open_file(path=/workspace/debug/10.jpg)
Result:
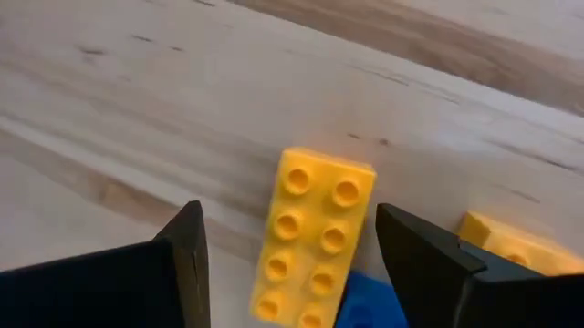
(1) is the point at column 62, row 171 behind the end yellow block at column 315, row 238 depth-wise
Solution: Yes
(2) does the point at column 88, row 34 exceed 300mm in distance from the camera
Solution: No
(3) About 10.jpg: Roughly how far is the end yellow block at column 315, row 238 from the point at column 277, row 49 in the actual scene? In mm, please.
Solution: 72mm
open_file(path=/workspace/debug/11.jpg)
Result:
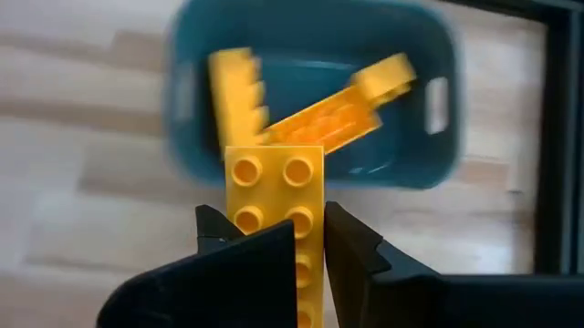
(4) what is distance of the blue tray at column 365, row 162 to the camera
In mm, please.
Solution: 212mm
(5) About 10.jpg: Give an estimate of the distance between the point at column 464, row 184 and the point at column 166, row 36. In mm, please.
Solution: 131mm
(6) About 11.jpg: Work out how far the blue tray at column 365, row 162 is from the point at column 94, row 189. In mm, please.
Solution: 184mm
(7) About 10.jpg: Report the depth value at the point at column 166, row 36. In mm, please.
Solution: 121mm
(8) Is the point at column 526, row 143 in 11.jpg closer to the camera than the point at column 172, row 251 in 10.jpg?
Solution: No
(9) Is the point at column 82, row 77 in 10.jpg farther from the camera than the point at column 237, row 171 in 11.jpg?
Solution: Yes
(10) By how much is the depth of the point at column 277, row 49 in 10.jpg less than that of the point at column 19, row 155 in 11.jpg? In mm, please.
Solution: 75mm
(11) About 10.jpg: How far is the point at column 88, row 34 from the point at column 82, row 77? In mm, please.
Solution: 19mm
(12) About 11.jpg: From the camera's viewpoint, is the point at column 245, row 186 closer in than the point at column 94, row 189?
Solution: Yes
